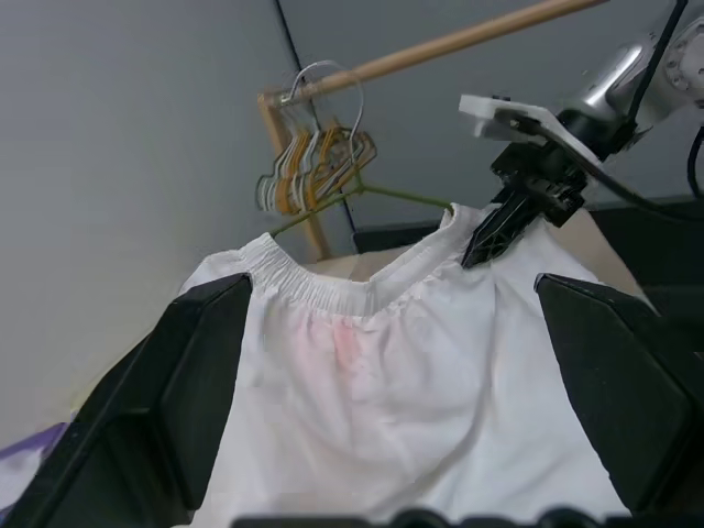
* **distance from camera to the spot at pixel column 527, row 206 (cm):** 34.4
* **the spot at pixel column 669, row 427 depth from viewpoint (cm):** 6.3
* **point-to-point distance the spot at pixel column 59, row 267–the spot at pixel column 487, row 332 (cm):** 60.2
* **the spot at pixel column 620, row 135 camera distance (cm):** 32.4
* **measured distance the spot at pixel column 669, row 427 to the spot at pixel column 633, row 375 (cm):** 1.0
